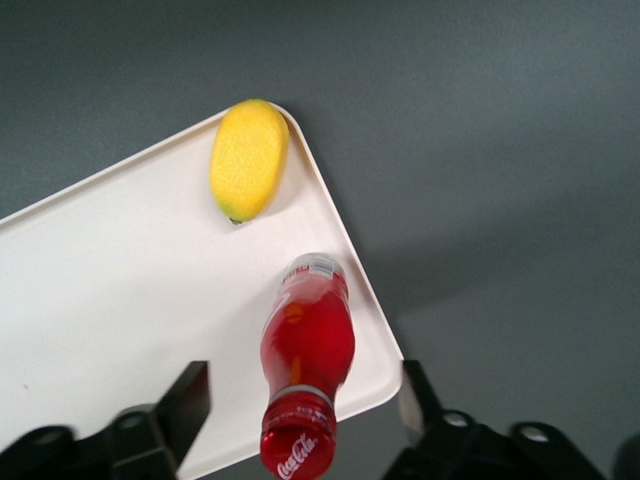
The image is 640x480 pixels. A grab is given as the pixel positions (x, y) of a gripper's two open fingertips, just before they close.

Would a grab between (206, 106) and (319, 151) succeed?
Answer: Yes

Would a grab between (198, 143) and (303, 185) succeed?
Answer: Yes

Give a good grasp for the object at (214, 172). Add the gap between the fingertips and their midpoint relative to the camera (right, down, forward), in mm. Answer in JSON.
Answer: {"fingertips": [[204, 153], [299, 177]], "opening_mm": 70, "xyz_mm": [-52, -54, 277]}

